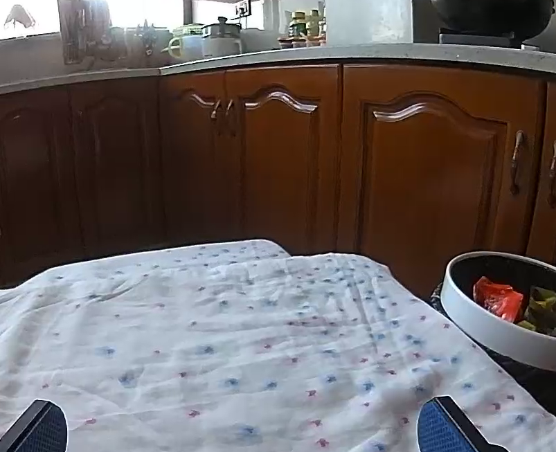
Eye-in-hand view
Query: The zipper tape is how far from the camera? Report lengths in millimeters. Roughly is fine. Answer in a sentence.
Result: I don't see the zipper tape anywhere in the frame.
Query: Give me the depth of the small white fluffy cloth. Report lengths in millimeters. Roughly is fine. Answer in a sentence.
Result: There isn't a small white fluffy cloth in this view.
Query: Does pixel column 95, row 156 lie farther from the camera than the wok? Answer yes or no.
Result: Yes.
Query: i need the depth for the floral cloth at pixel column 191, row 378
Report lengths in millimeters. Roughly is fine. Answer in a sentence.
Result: Relative to the camera, the floral cloth at pixel column 191, row 378 sits at a depth of 294 millimeters.
